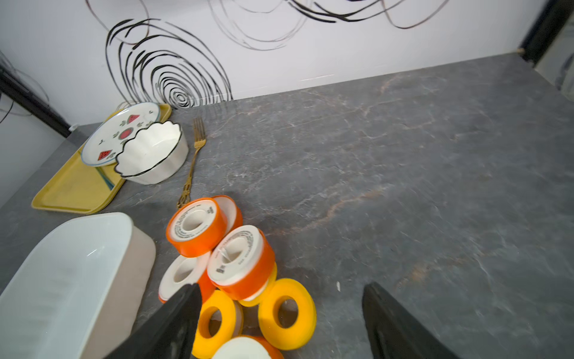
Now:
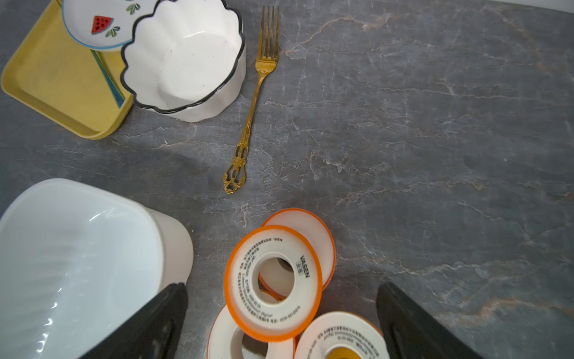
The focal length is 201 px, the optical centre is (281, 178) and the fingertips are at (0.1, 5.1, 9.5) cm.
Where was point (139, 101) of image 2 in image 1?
[123, 175]
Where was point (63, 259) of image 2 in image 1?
[61, 290]
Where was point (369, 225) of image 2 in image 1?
[262, 196]
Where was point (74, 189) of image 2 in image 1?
[83, 220]
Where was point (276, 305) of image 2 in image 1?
[194, 229]
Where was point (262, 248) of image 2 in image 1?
[189, 212]
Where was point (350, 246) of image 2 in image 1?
[253, 211]
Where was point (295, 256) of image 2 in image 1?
[207, 208]
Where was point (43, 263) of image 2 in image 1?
[47, 291]
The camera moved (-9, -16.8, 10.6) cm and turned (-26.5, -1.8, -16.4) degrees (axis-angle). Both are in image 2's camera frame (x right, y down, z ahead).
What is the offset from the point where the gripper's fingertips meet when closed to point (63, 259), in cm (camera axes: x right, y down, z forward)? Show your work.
Match in image 1: (61, 290)
Lens distortion: small
Without the rotation = (61, 290) rotated by (26.5, 1.8, 16.4) degrees = (80, 130)
Shift in y = 130 − 259 = -129 px
Pixels from centre = 130 − 178 = -48 px
Depth = (focal length × move down − pixels from centre × move ahead) / shift = (201 × (-16.8) − (-48) × 10.6) / (-129) = (-3376.8 − (-508.8)) / (-129) = -2868 / (-129) = 22.2 cm
Right of the camera ≈ -24.1 cm
Down from the camera ≈ 8.3 cm
From the fingertips = (right, down, depth) − fingertips = (-24.1, 8.3, 22.2) − (0.1, 5.1, 9.5) = (-24.2, 3.2, 12.7) cm
Would closing now pinch that exact spot? no
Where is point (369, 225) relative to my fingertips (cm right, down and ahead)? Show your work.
Match in image 1: (262, 196)
Lens distortion: small
Without the rotation = (262, 196) rotated by (26.5, 1.8, 16.4) degrees = (277, 95)
Shift in y = 95 − 225 = -130 px
Pixels from centre = 95 − 178 = -83 px
Depth = (focal length × move down − pixels from centre × move ahead) / shift = (201 × (-16.8) − (-83) × 10.6) / (-130) = (-3376.8 − (-879.8)) / (-130) = -2497 / (-130) = 19.2 cm
Right of the camera ≈ 8.5 cm
Down from the camera ≈ 4.2 cm
From the fingertips = (right, down, depth) − fingertips = (8.5, 4.2, 19.2) − (0.1, 5.1, 9.5) = (8.4, -0.9, 9.7) cm
Would closing now pinch that exact spot? no
